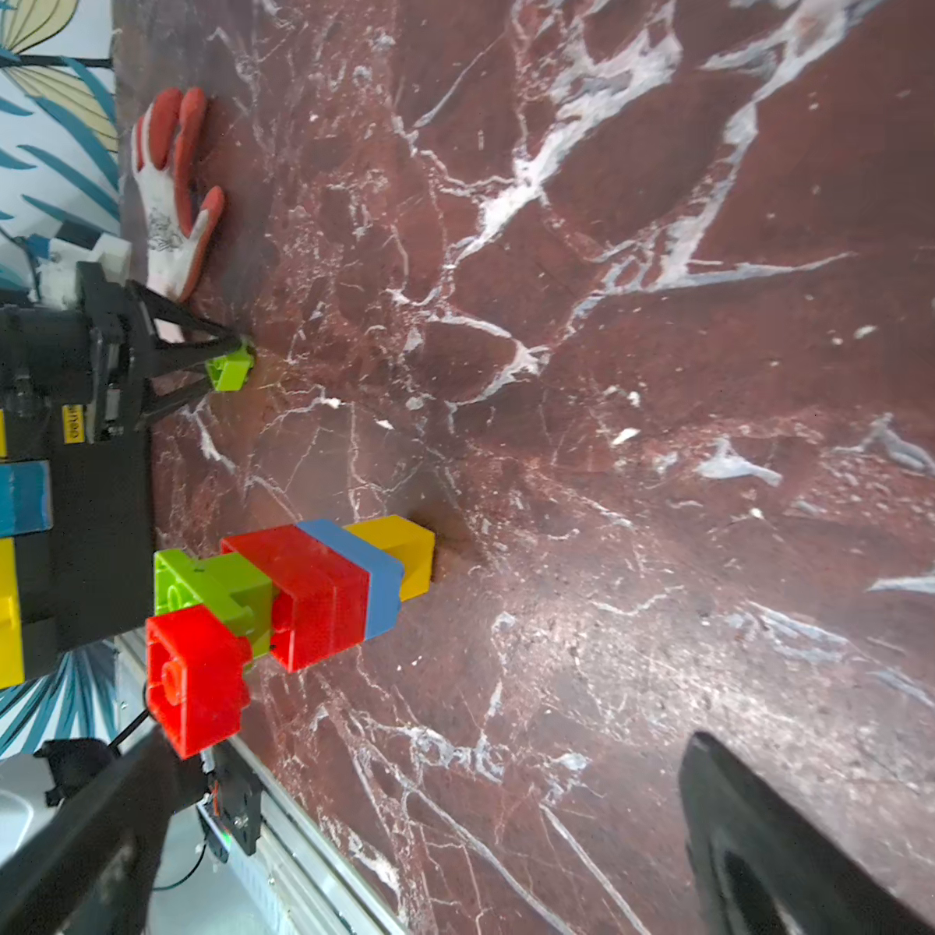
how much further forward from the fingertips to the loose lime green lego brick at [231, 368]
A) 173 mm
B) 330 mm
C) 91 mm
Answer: B
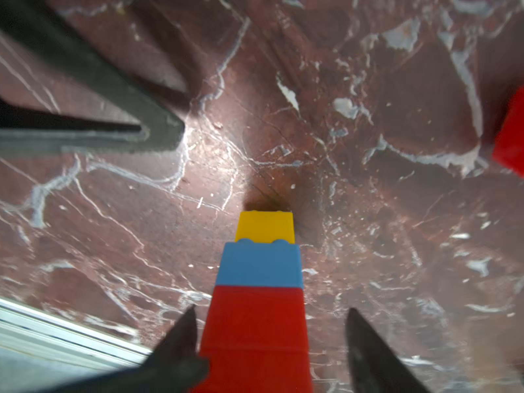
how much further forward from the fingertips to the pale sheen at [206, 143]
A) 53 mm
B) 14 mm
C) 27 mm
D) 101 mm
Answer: A
